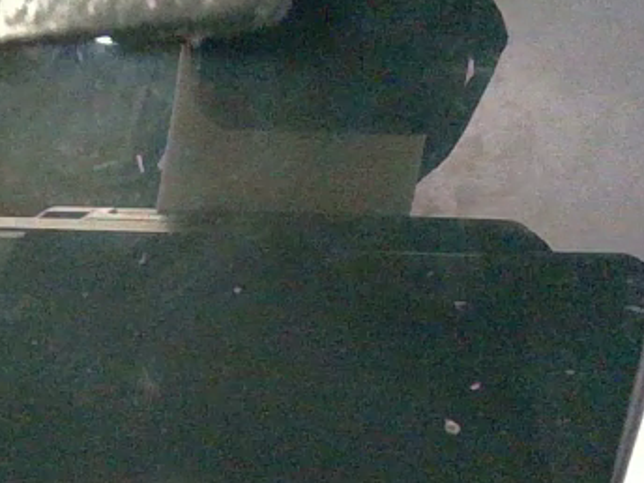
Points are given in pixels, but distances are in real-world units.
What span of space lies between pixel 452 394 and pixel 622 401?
15 mm

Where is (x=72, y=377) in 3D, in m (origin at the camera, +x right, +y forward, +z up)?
(-0.023, 0.066, -0.013)

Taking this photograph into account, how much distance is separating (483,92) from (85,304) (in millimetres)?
39

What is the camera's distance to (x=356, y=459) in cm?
7.1

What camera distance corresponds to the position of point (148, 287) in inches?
2.54

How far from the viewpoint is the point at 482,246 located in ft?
0.220

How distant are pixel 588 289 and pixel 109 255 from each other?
1.68 inches

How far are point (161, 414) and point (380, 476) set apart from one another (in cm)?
2.2

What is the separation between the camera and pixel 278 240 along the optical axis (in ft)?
0.212

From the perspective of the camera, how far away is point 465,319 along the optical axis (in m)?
0.068

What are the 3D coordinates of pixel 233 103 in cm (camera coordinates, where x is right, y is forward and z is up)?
(-0.7, 6.1, 1.1)

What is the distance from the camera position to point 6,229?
6.2 cm

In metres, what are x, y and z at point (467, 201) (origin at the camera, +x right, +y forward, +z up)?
(0.012, 0.066, 0.003)

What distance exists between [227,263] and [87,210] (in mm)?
13

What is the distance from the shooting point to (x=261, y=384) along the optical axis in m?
0.068

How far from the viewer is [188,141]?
0.061 metres

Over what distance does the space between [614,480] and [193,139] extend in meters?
0.051

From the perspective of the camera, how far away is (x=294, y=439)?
69 millimetres
